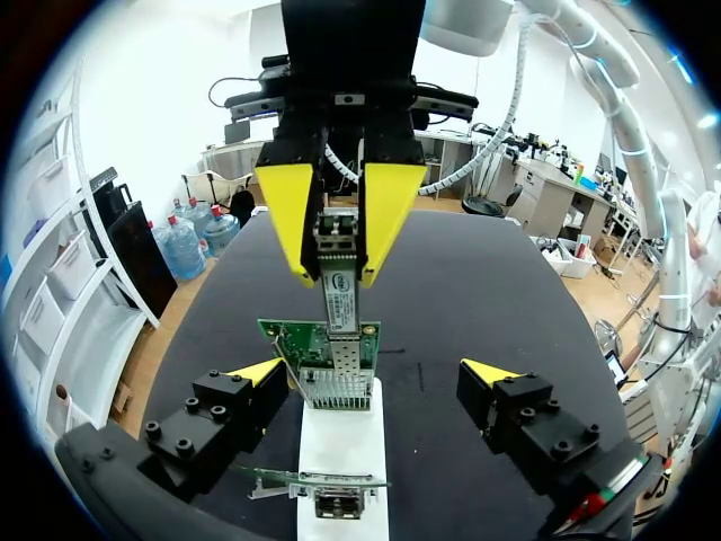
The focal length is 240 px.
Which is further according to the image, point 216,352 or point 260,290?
point 260,290

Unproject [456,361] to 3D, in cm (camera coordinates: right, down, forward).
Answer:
(10.2, 10.3, 26.0)

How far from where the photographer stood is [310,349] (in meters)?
0.13

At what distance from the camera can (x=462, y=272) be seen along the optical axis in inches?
15.20

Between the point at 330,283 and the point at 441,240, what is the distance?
0.41 meters

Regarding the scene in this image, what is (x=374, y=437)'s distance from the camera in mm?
182

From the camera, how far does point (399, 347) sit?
27.6 centimetres

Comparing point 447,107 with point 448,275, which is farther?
point 448,275

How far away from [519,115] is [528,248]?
273.9 cm

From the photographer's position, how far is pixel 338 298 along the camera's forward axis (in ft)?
0.31

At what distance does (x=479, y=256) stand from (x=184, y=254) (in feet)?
5.75

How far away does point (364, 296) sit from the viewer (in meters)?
0.34

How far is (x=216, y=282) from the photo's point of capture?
34.3 centimetres

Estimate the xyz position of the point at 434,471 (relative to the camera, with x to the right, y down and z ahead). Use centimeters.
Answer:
(6.0, 18.7, 16.3)

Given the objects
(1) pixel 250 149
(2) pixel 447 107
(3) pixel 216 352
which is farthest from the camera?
(1) pixel 250 149

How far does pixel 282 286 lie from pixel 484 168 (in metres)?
2.41

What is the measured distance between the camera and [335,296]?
0.304 feet

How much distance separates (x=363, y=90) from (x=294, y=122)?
0.04m

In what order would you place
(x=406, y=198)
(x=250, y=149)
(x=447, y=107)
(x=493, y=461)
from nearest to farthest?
(x=406, y=198) < (x=447, y=107) < (x=493, y=461) < (x=250, y=149)

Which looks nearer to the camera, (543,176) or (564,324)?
(564,324)

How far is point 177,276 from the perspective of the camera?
1.35m

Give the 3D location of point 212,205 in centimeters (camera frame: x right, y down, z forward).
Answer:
(-131.8, -57.9, 158.0)

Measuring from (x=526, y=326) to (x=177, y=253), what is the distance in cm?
186.3
